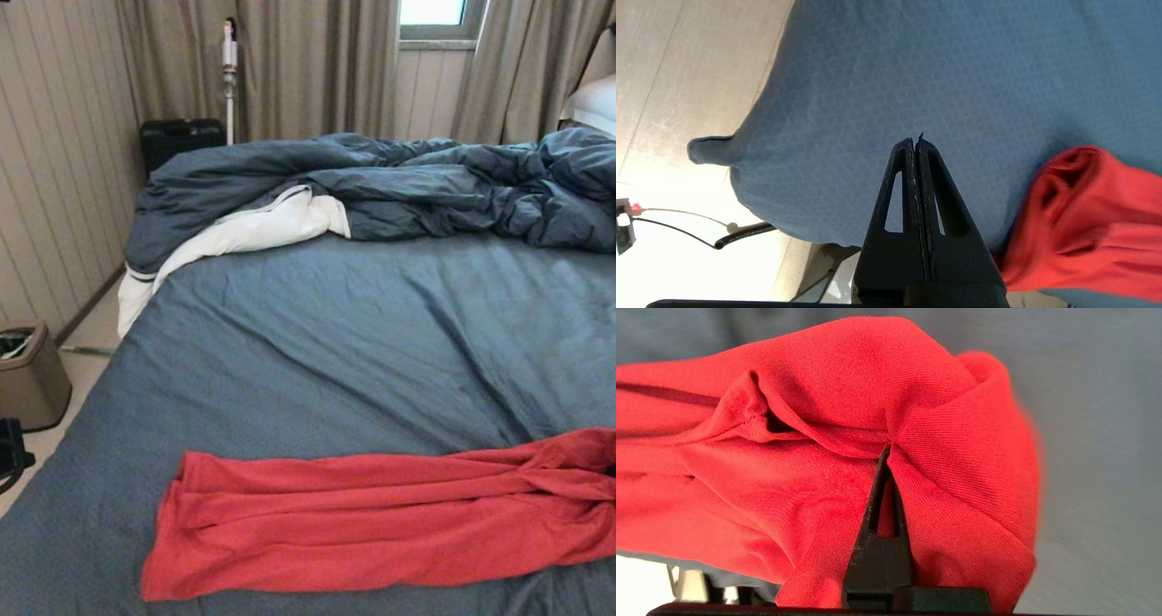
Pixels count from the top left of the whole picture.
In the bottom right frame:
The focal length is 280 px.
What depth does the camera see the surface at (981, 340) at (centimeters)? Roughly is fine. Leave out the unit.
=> 14
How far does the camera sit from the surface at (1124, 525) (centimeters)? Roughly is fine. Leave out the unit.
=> 18
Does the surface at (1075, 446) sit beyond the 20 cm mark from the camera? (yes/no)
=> No
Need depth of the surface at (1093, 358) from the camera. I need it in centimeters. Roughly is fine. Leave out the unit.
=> 13
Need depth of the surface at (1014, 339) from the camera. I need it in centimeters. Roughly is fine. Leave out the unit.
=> 14
